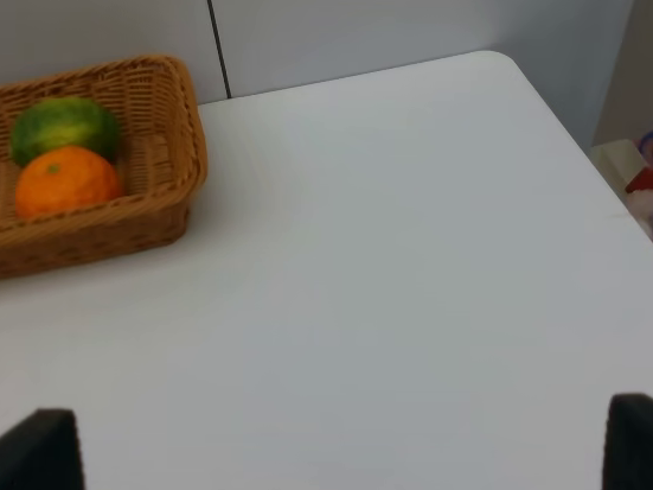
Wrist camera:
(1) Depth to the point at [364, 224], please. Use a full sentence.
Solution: From where the picture was taken, the point at [364, 224] is about 53.7 centimeters away.
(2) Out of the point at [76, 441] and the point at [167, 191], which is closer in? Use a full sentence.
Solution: The point at [76, 441] and the point at [167, 191] differ in depth, and the closer of them is the point at [76, 441].
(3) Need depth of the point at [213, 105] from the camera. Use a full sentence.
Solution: The camera sees the point at [213, 105] at a depth of 67.4 centimeters.
